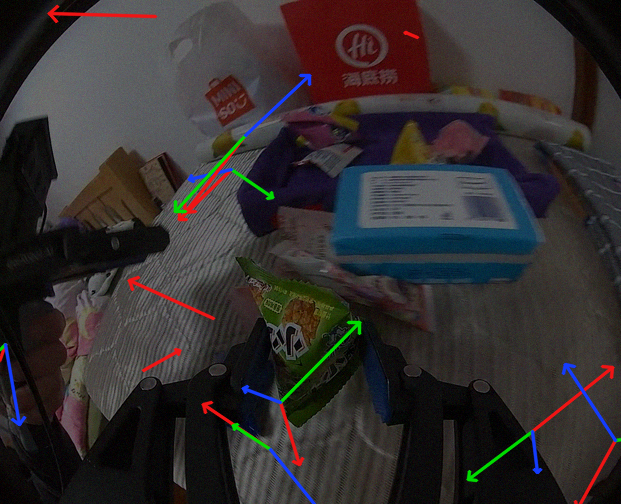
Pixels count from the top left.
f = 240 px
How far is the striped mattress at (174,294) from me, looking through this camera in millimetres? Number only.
244
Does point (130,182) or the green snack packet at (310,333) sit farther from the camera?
point (130,182)
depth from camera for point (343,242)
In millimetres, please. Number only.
155
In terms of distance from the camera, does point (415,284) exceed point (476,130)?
no
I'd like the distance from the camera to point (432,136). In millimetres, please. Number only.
294
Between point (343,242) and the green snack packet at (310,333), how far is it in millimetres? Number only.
81
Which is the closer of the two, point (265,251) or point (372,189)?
point (372,189)
